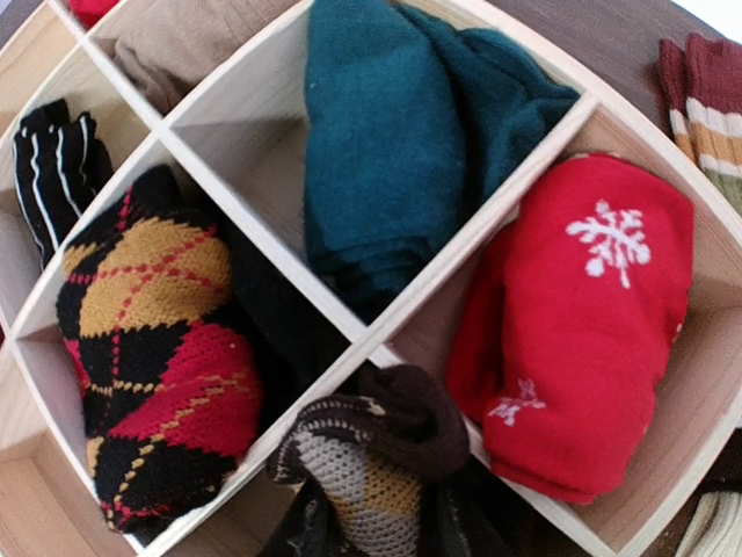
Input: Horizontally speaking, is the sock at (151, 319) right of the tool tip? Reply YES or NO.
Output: NO.
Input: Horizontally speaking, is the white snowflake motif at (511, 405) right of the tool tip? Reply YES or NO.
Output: YES.
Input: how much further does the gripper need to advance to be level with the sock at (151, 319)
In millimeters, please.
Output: 8
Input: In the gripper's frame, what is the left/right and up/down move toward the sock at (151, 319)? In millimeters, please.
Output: left by 54, then up by 45
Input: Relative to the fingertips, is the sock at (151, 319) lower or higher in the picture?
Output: Higher.
